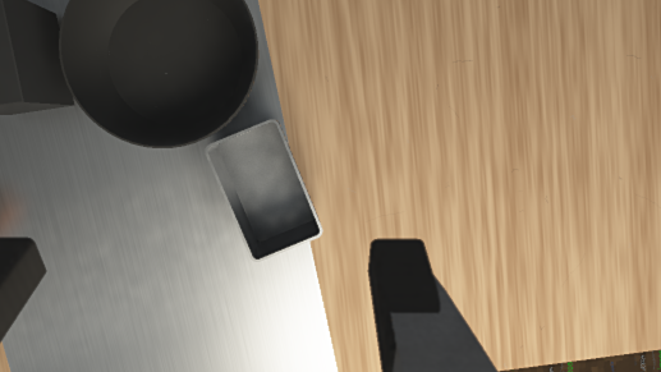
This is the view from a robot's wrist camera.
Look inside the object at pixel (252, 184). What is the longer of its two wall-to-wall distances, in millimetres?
73 millimeters
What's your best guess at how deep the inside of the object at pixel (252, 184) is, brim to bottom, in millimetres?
42 millimeters
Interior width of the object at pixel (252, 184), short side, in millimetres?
43 millimeters
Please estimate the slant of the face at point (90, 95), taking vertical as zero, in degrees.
12 degrees
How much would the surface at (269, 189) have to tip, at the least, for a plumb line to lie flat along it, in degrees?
90 degrees
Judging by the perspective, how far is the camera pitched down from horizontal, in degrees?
80 degrees
